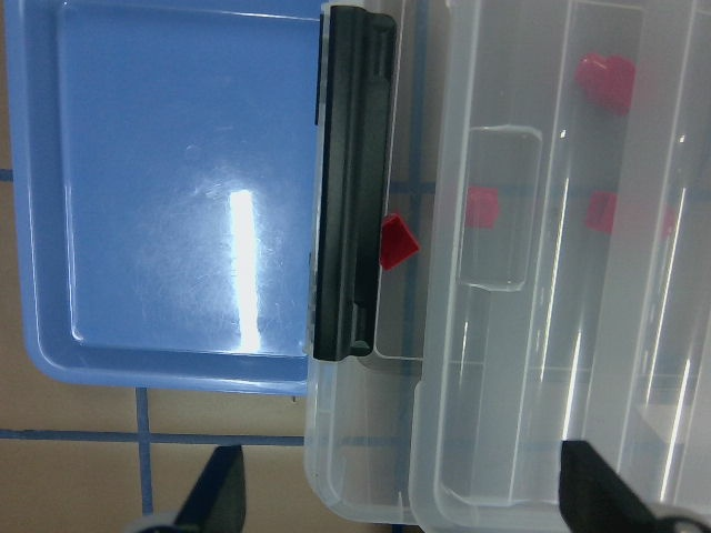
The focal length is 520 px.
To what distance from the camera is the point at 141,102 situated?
411mm

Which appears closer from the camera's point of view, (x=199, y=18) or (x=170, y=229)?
(x=199, y=18)

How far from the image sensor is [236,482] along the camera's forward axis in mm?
136

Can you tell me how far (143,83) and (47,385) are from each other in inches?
10.97

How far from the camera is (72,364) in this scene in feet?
1.413

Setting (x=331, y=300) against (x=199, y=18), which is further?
(x=199, y=18)

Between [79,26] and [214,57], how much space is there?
10.6 cm

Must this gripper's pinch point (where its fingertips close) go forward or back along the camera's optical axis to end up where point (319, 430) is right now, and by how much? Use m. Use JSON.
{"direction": "forward", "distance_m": 0.128}

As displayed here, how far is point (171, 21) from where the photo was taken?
15.67 inches

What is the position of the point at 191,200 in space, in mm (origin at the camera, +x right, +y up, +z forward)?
(-138, 57, 427)

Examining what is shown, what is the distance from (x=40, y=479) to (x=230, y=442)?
184 mm

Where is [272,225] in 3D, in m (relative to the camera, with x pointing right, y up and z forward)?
(-0.072, 0.036, 0.432)

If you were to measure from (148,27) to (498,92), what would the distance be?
27.9 cm

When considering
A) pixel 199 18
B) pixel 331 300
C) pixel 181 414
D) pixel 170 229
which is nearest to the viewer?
pixel 331 300

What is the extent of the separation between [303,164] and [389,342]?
16.9 centimetres

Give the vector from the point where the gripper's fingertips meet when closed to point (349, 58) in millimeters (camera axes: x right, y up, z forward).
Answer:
(-17, 156, 80)

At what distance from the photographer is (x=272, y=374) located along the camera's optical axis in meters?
0.442

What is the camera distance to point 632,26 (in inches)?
15.69

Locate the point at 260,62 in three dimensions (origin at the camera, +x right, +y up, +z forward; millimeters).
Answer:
(-77, 162, 406)

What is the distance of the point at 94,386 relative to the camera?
18.12 inches

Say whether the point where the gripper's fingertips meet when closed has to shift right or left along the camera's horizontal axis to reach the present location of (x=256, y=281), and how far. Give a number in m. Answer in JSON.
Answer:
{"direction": "left", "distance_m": 0.100}

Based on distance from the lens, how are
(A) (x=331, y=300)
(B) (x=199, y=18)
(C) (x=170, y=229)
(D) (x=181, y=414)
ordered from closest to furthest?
(A) (x=331, y=300) < (B) (x=199, y=18) < (C) (x=170, y=229) < (D) (x=181, y=414)

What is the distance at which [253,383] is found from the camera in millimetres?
435

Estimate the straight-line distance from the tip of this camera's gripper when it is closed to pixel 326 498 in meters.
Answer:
0.156

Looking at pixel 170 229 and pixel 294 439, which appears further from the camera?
pixel 294 439

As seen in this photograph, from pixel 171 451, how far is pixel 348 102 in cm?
37.6

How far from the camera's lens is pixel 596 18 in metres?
0.399
